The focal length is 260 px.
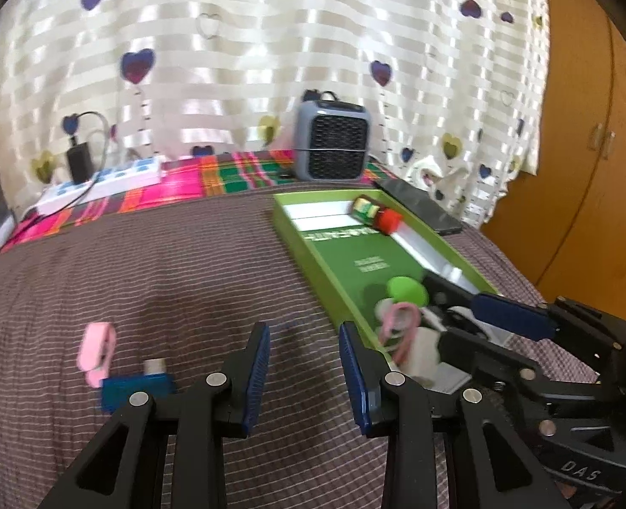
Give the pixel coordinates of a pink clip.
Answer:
[401, 325]

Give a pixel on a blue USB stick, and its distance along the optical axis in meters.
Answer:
(128, 385), 0.115 meters

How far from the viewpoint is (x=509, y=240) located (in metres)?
0.766

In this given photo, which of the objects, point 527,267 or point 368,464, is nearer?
point 368,464

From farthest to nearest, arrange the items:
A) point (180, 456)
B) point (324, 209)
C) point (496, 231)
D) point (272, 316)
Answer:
1. point (496, 231)
2. point (324, 209)
3. point (272, 316)
4. point (180, 456)

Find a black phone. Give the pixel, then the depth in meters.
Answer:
(418, 204), 0.369 meters

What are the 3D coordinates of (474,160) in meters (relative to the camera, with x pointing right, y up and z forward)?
(0.456, 0.265, 0.605)

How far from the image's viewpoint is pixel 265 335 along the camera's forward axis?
104 millimetres

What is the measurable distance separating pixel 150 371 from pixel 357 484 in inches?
5.81

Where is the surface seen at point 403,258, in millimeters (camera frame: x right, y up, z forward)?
(97, -4, 270)

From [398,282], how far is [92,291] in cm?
27.0

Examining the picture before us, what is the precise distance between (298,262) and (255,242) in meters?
0.055

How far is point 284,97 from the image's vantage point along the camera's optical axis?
431 millimetres

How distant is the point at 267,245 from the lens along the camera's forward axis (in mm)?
260

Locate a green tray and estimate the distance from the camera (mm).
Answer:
(303, 245), 217 mm

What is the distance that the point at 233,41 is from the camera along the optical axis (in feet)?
1.064

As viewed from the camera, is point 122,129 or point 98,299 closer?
point 98,299

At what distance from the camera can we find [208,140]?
0.441m

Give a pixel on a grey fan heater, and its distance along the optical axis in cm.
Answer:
(331,143), 34.8 cm

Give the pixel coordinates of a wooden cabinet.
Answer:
[579, 143]

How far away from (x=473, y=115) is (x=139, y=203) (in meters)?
0.756

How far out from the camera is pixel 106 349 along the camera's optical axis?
0.132 m

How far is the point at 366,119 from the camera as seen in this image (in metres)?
0.339
